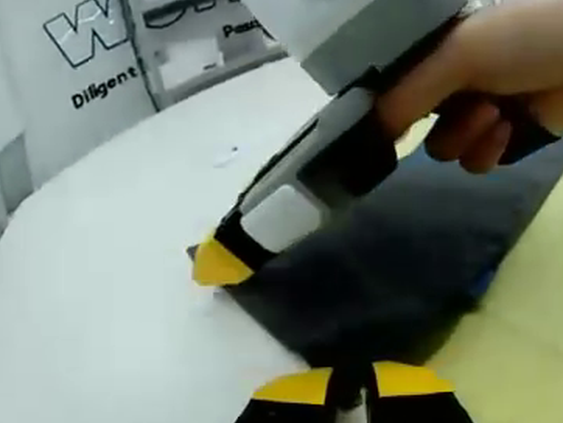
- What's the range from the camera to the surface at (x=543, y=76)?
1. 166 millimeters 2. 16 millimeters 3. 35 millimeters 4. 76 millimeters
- 4. 76 millimeters
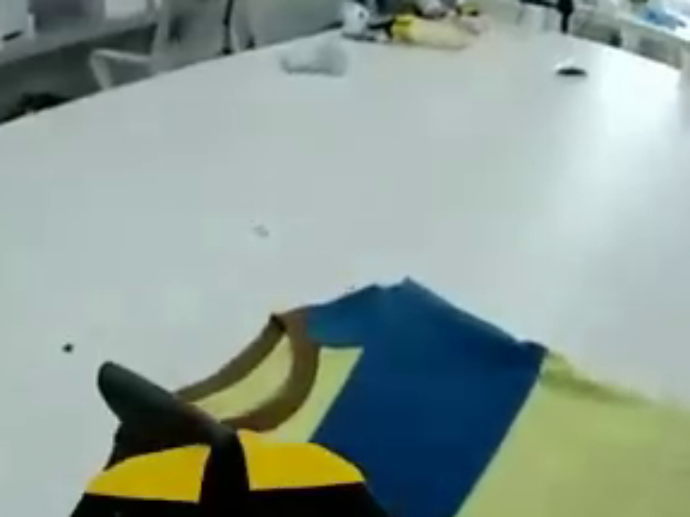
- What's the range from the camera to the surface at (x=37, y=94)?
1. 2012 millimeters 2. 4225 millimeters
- 1. 2012 millimeters
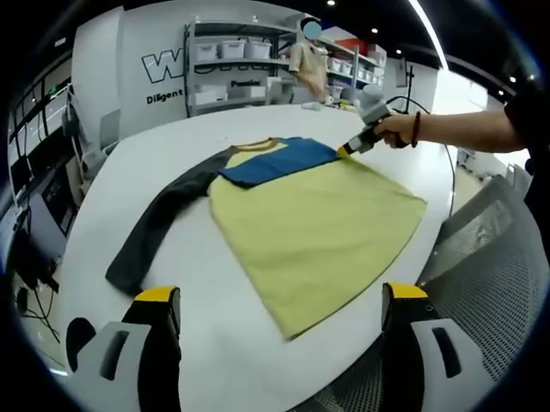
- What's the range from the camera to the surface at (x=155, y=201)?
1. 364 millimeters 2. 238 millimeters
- 2. 238 millimeters
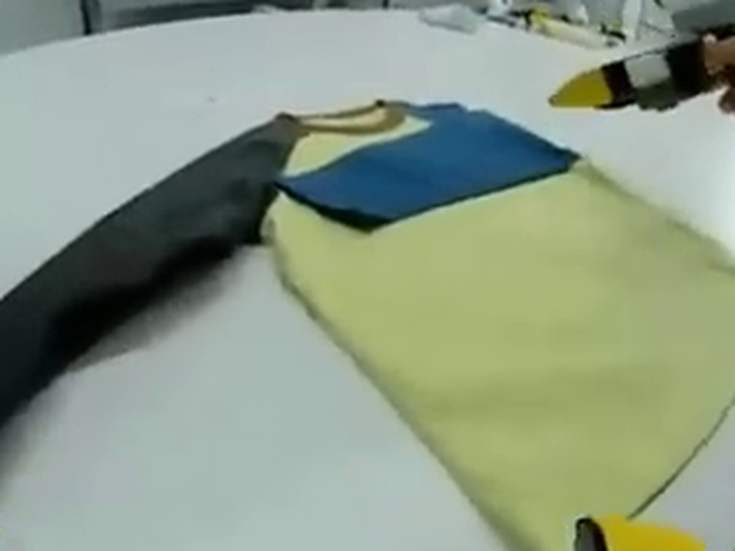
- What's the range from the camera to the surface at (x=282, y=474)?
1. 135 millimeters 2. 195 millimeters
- 2. 195 millimeters
